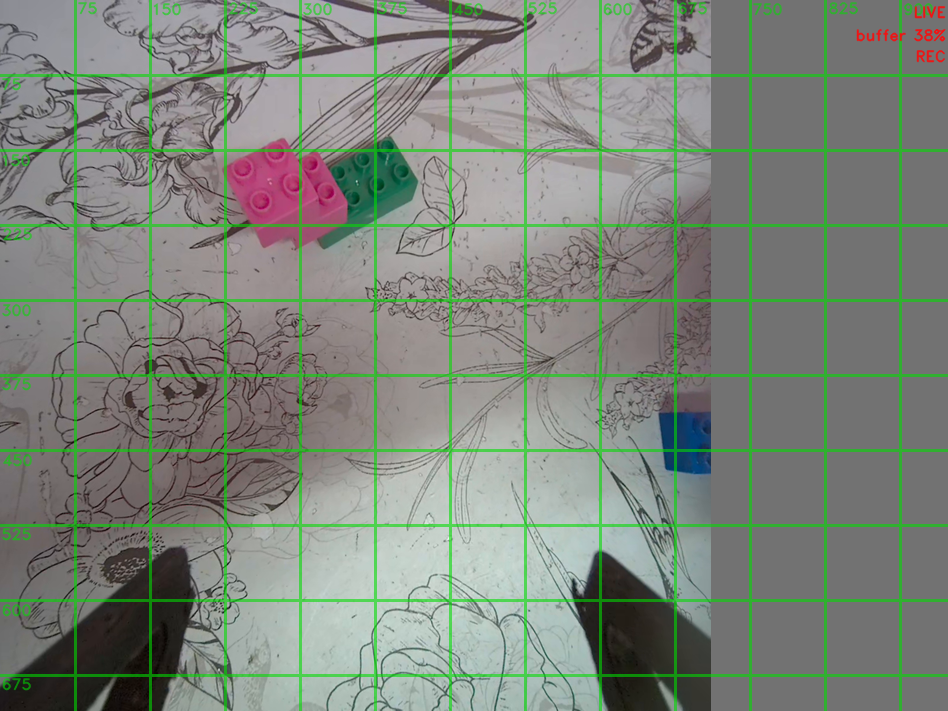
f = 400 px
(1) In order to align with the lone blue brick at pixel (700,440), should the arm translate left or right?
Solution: right
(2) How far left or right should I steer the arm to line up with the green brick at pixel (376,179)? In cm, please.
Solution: 0.6 centimeters to the left
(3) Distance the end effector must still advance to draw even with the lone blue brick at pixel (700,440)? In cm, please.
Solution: 11.3 centimeters
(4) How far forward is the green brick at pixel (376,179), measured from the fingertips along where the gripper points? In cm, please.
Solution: 17.5 centimeters
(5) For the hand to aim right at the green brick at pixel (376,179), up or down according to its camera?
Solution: up
